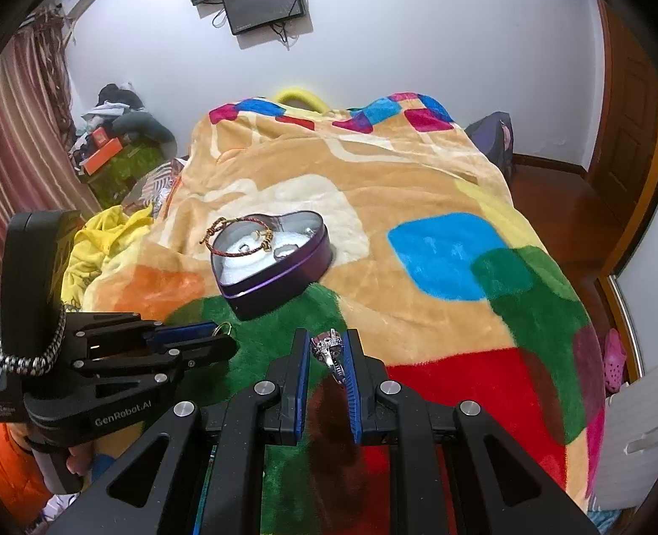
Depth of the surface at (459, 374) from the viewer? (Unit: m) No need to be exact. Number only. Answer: 0.12
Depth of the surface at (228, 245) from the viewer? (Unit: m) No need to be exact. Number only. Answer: 0.22
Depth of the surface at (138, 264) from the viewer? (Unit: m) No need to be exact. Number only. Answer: 0.23
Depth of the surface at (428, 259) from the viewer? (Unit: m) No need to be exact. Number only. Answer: 0.19
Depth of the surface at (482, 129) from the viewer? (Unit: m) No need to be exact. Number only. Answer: 1.04
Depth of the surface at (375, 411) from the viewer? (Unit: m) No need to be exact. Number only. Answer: 0.07
